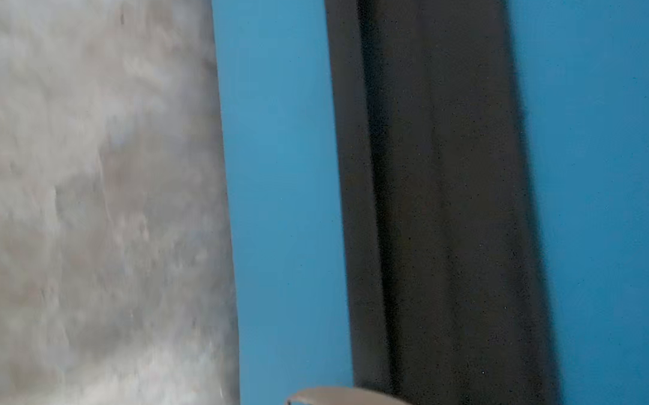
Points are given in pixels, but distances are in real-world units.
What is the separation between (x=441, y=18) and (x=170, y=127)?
0.386 ft

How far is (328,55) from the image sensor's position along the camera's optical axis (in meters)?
0.098

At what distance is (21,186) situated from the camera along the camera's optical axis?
0.119m

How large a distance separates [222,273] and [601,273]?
13.1 centimetres

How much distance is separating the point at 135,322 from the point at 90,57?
0.098 meters

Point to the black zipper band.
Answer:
[430,159]

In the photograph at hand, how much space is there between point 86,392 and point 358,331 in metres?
0.100

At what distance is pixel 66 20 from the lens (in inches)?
5.49

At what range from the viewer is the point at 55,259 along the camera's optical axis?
0.401ft

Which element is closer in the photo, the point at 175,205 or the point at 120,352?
the point at 120,352

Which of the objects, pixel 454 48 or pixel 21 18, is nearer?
pixel 454 48

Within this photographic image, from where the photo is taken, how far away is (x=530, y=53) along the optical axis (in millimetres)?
72

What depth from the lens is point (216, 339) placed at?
0.159m

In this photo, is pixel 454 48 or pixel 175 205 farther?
pixel 175 205

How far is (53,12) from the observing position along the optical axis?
13.7cm

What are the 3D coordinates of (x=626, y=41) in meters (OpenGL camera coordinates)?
(0.037, 0.019, -0.064)

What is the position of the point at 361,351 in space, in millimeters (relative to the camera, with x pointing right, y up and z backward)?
(7, -30, -90)

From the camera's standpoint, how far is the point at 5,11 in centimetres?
12.5
